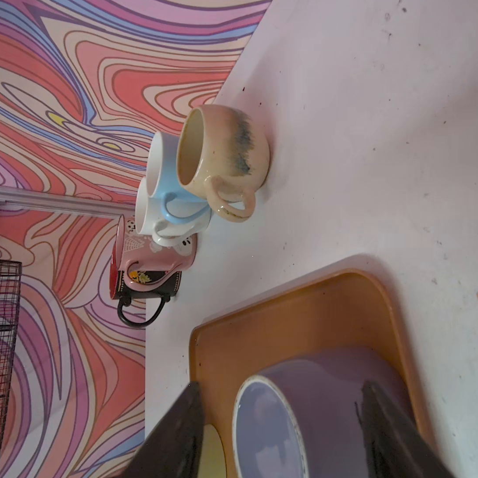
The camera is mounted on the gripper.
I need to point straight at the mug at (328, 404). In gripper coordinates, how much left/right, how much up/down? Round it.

right 3 cm and down 6 cm

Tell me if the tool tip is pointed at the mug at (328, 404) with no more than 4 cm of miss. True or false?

false

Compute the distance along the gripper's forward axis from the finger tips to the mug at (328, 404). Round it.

4 cm

